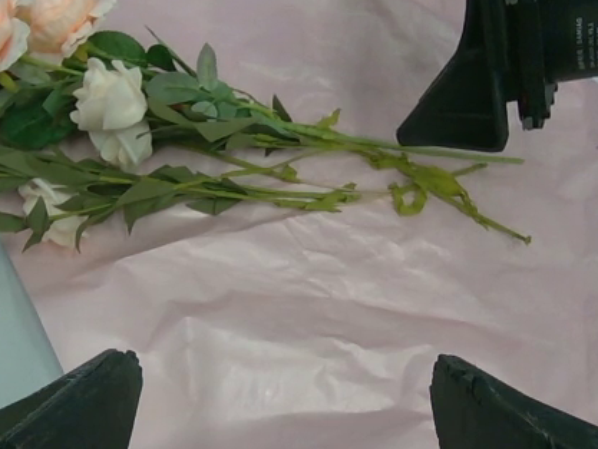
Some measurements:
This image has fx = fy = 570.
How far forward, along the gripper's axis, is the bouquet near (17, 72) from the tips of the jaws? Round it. 23 centimetres.
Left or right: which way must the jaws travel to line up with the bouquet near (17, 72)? Left.
